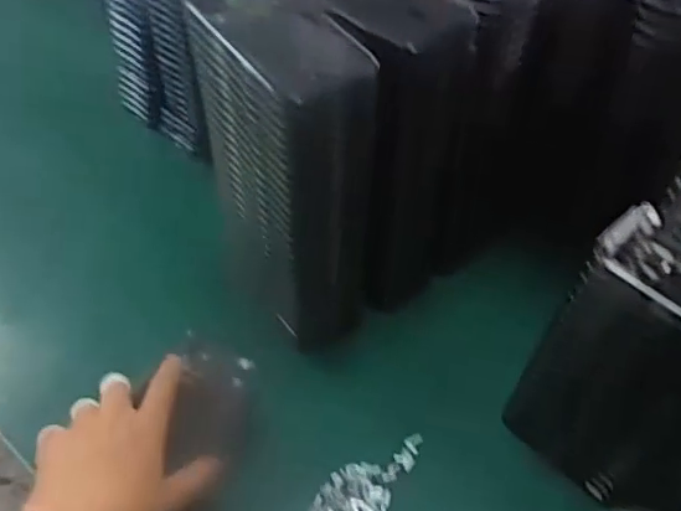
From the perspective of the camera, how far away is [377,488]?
21.70 inches

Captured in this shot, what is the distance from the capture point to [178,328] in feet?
6.571

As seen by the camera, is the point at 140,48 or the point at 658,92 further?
the point at 140,48

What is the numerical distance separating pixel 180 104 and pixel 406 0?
399mm

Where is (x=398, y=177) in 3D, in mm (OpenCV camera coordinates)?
(47, -62, 570)

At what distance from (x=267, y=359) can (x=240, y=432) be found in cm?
7.1

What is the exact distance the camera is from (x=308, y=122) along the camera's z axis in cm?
45.6

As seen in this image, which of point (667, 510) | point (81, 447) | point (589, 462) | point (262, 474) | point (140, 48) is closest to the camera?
point (81, 447)

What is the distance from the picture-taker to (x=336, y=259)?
557 millimetres

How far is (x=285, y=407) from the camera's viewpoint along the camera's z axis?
0.619 meters

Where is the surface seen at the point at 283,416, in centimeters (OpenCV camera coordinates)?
(-5.2, 14.7, 61.7)

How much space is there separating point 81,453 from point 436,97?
14.00 inches

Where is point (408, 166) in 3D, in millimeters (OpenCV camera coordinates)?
(55, -71, 568)

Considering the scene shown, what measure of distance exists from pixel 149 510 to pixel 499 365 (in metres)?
0.339

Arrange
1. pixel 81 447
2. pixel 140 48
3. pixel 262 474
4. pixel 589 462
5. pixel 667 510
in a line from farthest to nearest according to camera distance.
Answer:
pixel 140 48
pixel 262 474
pixel 589 462
pixel 667 510
pixel 81 447

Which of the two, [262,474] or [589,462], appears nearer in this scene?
[589,462]

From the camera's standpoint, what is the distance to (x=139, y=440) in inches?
16.97

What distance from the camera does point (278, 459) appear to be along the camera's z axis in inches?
23.85

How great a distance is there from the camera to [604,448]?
0.526 meters

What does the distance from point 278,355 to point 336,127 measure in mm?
248

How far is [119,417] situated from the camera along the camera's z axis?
1.463ft

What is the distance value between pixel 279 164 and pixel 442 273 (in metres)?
0.261

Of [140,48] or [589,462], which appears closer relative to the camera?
[589,462]
